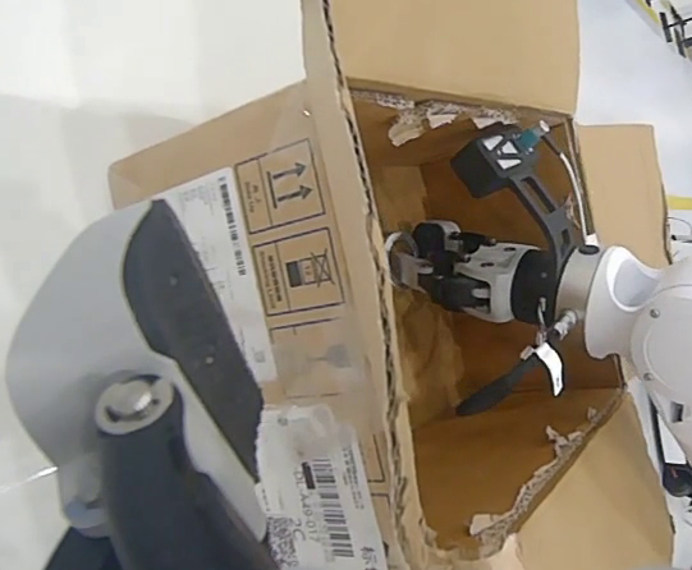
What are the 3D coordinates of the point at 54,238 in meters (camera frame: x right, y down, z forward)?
(-0.147, -0.025, 0.343)

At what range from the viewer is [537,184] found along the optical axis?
1.323 feet

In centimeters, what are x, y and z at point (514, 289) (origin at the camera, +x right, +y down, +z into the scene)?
(12.0, 0.4, 42.9)

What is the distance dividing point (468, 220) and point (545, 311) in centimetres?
13.6

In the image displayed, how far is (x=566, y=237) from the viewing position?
40.4 cm

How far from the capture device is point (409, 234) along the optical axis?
523 millimetres

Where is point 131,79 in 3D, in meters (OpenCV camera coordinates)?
(-0.127, -0.122, 0.382)

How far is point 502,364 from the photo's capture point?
0.512 metres

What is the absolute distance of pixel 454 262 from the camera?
453mm

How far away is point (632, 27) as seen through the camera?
3.684m

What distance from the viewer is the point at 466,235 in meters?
0.500

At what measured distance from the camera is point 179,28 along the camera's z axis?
1.342ft

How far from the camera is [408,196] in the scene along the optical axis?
538 millimetres
